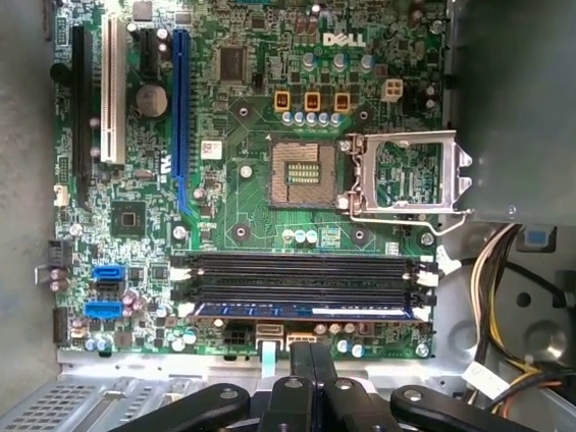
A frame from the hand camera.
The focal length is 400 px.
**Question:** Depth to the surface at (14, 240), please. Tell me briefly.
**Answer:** Roughly 22.2 cm.

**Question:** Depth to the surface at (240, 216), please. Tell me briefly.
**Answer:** Roughly 25.6 cm.

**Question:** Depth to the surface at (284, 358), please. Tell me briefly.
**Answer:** Roughly 24.7 cm.

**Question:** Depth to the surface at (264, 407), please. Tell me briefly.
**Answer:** Roughly 10.8 cm.

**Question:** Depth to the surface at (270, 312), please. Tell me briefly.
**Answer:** Roughly 23.7 cm.

